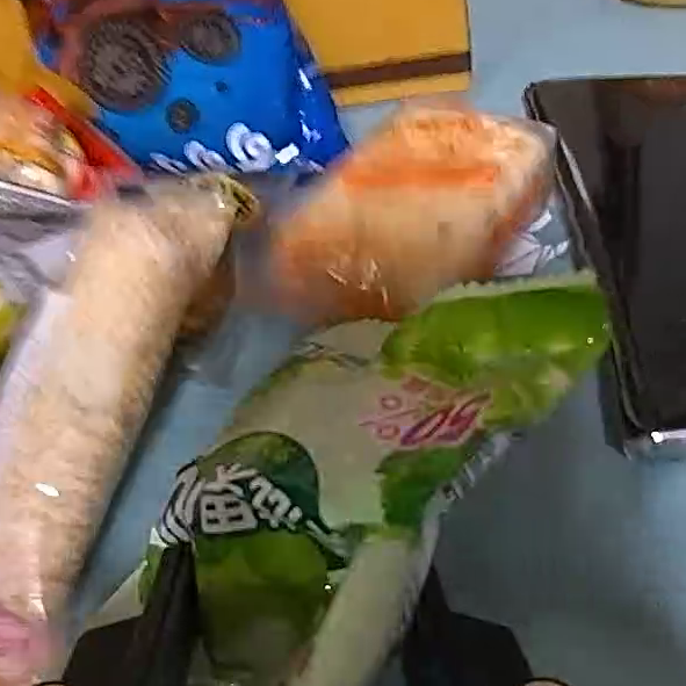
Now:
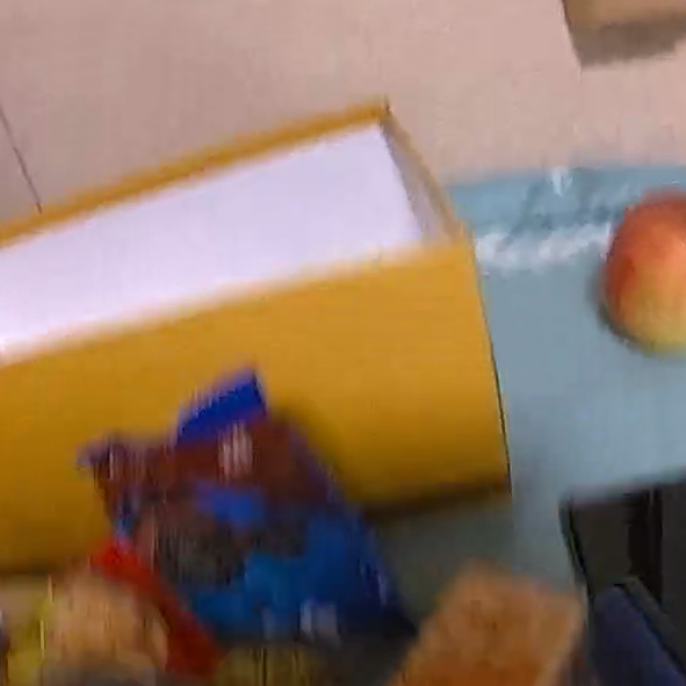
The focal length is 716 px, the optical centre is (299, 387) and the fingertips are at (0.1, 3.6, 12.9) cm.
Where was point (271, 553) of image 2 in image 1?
[201, 57]
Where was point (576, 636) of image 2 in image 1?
[540, 162]
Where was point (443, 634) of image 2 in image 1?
[391, 140]
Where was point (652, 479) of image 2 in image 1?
[626, 79]
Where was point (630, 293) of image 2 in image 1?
out of view
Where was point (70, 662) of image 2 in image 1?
out of view
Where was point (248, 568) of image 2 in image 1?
[174, 75]
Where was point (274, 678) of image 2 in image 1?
[195, 186]
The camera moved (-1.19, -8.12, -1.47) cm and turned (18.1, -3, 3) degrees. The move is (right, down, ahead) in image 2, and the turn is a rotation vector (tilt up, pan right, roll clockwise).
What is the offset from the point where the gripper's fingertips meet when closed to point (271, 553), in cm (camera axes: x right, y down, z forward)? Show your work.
In image 1: (201, 57)
Lens distortion: too large to triangulate
Depth by eye ≈ 21.3 cm
Right of the camera = (x - centre x) × depth / focal length = (271 - 299) × 21.3 / 716 = -0.8 cm
Down from the camera = (y - centre y) × depth / focal length = (553 - 387) × 21.3 / 716 = 4.9 cm
From the fingertips = (right, down, depth) - fingertips = (-0.8, 4.9, 21.3) - (0.1, 3.6, 12.9) = (-0.9, 1.3, 8.4) cm
Would closing now pinch that exact spot? no
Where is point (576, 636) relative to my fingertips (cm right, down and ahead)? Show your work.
In image 1: (540, 162)
Lens distortion: too large to triangulate
Depth by eye ≈ 19.5 cm
Right of the camera ≈ 8.3 cm
Down from the camera ≈ 7.5 cm
From the fingertips = (right, down, depth) - fingertips = (8.3, 7.5, 19.5) - (0.1, 3.6, 12.9) = (8.2, 3.9, 6.6) cm
Would closing now pinch that exact spot? no
